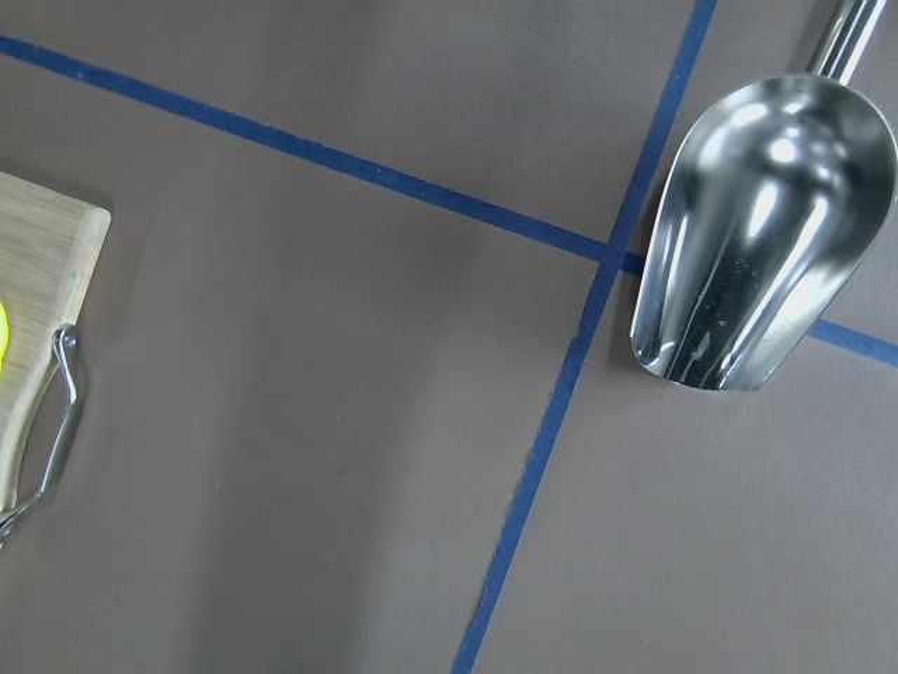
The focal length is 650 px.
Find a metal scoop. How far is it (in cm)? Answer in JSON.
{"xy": [759, 239], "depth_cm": 29.4}
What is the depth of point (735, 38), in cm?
32.1
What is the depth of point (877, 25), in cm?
31.9
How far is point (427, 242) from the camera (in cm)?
33.0
